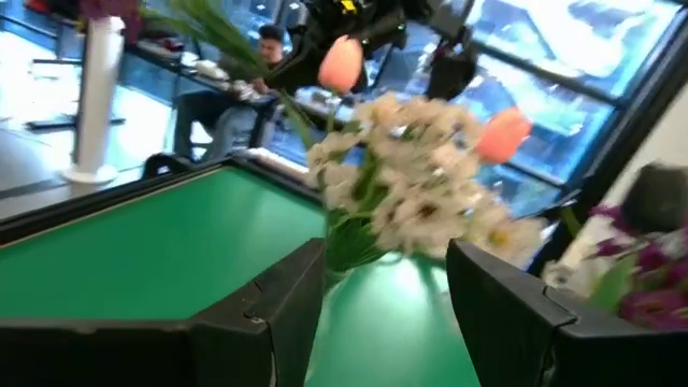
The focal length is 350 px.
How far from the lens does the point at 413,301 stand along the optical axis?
61.3 cm

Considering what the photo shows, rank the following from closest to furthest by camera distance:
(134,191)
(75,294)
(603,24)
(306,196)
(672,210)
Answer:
(672,210) < (75,294) < (134,191) < (306,196) < (603,24)

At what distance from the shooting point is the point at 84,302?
36.3 cm

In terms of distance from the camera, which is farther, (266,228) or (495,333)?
(266,228)

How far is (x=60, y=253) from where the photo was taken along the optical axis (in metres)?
0.408

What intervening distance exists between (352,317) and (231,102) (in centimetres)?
224.5

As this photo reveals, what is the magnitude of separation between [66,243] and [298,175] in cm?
52.8

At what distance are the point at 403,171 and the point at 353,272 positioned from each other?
449mm

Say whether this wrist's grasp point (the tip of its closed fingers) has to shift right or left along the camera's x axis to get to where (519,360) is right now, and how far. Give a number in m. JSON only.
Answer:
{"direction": "right", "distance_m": 0.022}

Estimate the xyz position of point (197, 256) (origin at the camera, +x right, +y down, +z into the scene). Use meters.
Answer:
(-0.216, 0.085, 0.499)

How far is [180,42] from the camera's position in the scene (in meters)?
2.511

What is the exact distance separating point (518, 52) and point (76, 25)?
333.8 cm

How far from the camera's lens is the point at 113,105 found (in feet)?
6.929

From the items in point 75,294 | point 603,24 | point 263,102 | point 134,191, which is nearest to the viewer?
point 75,294

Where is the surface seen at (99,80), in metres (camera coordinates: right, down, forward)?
(-1.398, -0.660, 1.942)

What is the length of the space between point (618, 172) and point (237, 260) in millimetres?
691

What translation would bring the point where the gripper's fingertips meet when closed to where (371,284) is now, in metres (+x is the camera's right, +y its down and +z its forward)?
(0.032, 0.134, 0.502)

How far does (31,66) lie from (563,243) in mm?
4392

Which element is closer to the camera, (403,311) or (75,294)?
(75,294)

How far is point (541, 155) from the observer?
131.65 inches

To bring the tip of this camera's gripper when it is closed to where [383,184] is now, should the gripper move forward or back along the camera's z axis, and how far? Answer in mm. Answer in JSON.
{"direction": "forward", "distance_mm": 100}

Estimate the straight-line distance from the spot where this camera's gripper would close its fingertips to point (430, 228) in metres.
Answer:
0.062

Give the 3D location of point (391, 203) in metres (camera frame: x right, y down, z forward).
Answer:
(0.024, 0.003, 0.191)

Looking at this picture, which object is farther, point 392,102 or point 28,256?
point 28,256

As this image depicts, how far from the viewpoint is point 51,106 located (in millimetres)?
2742

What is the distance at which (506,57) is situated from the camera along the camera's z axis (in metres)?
3.180

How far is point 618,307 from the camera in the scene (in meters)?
0.248
